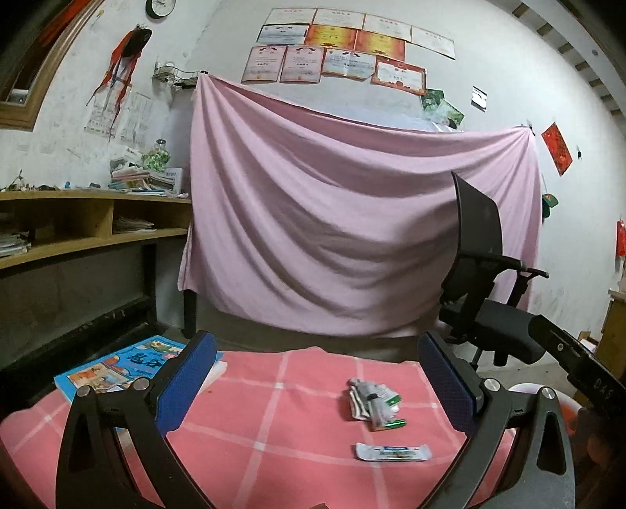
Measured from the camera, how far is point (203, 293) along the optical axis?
3.283ft

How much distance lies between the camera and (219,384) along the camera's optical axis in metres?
0.249

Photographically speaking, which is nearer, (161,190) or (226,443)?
(226,443)

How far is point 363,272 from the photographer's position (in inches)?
39.32

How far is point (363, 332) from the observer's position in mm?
1031

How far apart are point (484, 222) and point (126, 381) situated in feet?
3.841

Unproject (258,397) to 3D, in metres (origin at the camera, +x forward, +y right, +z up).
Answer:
(0.237, -0.063, -0.151)

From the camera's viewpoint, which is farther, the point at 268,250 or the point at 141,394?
the point at 268,250

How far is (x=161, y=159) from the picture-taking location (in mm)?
826

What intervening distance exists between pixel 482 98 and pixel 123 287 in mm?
2198

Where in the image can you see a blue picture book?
(117,366)

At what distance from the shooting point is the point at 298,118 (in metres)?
0.904

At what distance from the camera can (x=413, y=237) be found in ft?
3.156

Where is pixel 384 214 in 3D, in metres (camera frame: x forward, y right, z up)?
(0.969, 0.295, 0.209)

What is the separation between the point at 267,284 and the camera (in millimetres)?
996

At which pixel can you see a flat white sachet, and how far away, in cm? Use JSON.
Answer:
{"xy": [393, 452], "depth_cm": 17.0}

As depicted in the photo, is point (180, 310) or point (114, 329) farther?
point (180, 310)

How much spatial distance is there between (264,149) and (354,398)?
0.970 metres

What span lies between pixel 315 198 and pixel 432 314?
0.744 m
